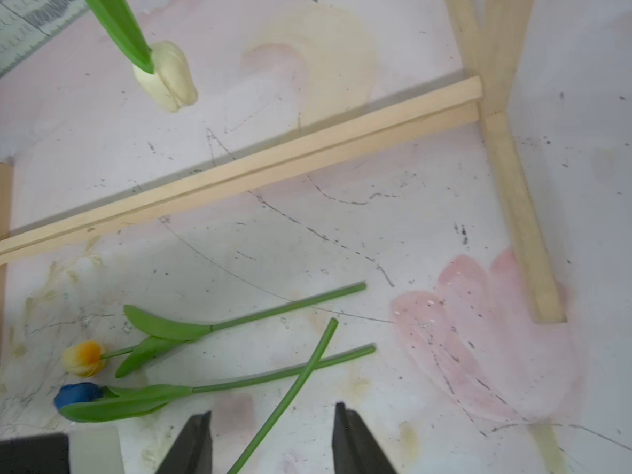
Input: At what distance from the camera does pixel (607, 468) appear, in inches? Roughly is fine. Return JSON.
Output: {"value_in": 9}
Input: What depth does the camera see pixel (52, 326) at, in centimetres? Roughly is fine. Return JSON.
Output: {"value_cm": 39}
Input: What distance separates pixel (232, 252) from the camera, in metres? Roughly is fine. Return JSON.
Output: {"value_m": 0.32}
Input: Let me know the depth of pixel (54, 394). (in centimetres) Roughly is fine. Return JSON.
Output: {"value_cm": 37}
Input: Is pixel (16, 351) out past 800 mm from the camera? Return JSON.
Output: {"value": false}
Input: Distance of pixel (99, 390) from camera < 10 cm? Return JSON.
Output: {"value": false}
